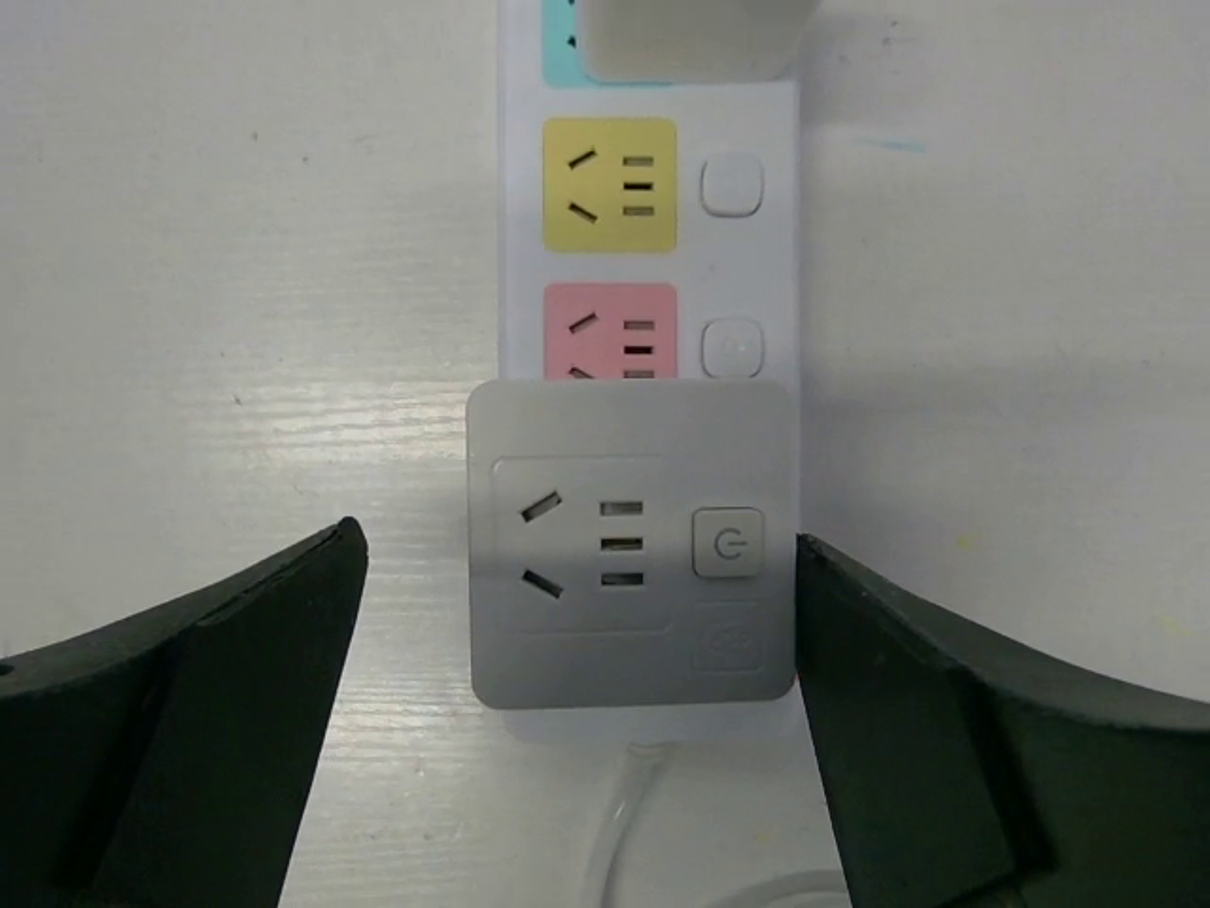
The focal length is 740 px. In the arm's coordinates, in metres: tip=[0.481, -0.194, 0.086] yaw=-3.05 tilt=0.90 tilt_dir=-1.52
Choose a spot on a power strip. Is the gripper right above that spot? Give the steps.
Power strip: at (649, 197)
Where the gripper would land: (573, 546)
Error right in the image ≈ 0.019 m
Error up in the image ≈ 0.085 m
Image right, in the arm's axes = (cos(yaw), sin(yaw)) = (cos(-3.05), sin(-3.05)) = (-0.996, -0.091)
Image up, in the arm's axes = (-sin(yaw), cos(yaw)) = (0.091, -0.996)
Move = error right · image right + error up · image up = 0.019 · (-0.996, -0.091) + 0.085 · (0.091, -0.996) = (-0.011, -0.086) m
Goal = tip + move = (0.481, -0.194) + (-0.011, -0.086) = (0.470, -0.280) m
Length of the move = √((-0.011)² + (-0.086)²) = 0.087 m
Lined up (within 0.02 m)? 0.087 ≥ 0.02, so no
